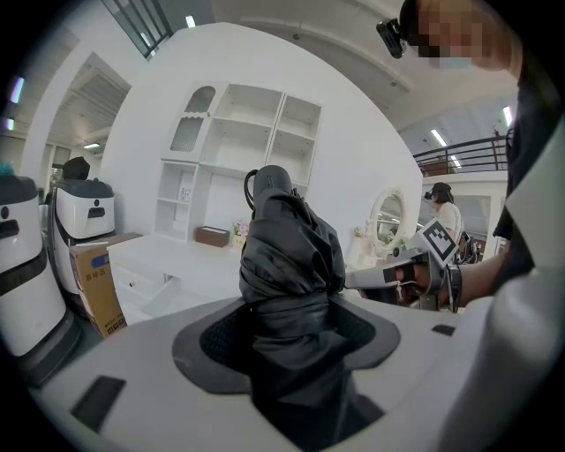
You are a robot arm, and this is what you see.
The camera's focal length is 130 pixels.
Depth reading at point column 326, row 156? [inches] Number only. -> 40.6
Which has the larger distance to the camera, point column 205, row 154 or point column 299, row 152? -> point column 299, row 152
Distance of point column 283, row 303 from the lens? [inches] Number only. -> 3.3
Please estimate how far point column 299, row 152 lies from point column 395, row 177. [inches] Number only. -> 44.2
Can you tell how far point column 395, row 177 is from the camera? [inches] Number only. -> 45.8
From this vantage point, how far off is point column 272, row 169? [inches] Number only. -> 5.0
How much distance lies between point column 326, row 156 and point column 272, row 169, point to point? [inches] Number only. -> 44.0
